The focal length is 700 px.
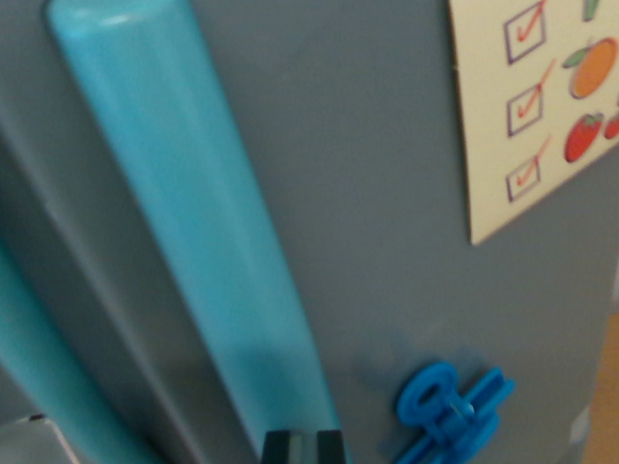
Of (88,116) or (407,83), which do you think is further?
(407,83)

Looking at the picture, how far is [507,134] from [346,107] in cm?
5.3

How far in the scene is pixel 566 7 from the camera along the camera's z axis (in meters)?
0.164

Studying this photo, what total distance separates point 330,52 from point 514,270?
4.45 inches

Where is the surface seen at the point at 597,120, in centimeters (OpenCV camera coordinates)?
(7.9, -3.0, 19.6)

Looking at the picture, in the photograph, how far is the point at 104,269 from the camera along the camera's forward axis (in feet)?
0.422

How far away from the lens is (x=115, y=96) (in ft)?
0.343

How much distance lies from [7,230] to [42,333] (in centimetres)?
3.7

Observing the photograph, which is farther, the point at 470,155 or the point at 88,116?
the point at 470,155

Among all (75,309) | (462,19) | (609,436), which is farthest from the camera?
(609,436)

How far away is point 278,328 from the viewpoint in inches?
5.28

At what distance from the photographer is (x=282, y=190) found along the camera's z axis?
14.2 centimetres

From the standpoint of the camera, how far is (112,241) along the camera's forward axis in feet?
0.413

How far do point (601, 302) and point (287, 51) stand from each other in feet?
0.655

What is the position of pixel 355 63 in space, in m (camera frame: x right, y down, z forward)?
(0.009, -0.033, 0.140)

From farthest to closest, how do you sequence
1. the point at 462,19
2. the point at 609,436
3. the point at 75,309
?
the point at 609,436 → the point at 75,309 → the point at 462,19

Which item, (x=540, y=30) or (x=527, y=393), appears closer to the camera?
(x=540, y=30)

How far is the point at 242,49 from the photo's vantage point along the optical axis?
0.122 meters

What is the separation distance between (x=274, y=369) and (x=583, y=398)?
0.229 metres

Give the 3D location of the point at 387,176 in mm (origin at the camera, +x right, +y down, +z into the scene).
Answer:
(18, -13, 160)

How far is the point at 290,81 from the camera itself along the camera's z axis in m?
0.132

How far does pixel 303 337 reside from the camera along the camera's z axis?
0.465 ft

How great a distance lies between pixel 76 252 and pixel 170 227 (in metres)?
0.021
